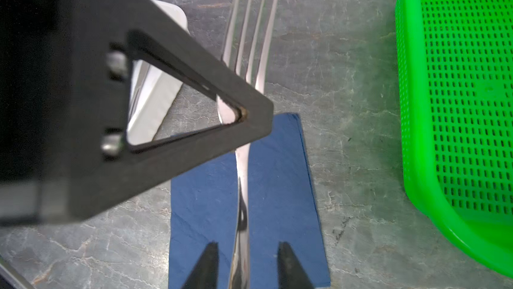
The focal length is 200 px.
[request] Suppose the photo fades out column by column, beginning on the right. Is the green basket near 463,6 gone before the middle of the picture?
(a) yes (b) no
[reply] (a) yes
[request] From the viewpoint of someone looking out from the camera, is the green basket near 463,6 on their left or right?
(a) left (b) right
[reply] (b) right
